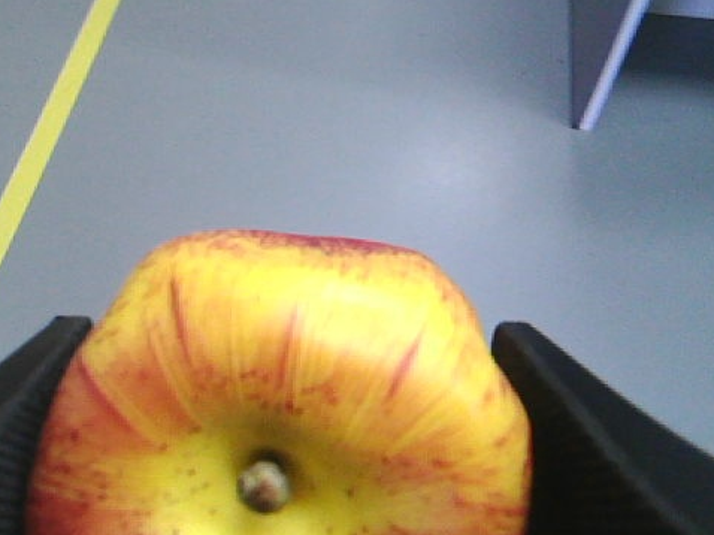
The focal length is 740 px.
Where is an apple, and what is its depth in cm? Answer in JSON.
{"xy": [283, 399], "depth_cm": 9.4}
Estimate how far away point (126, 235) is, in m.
1.354
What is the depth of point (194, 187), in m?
1.397
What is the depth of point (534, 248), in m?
1.286
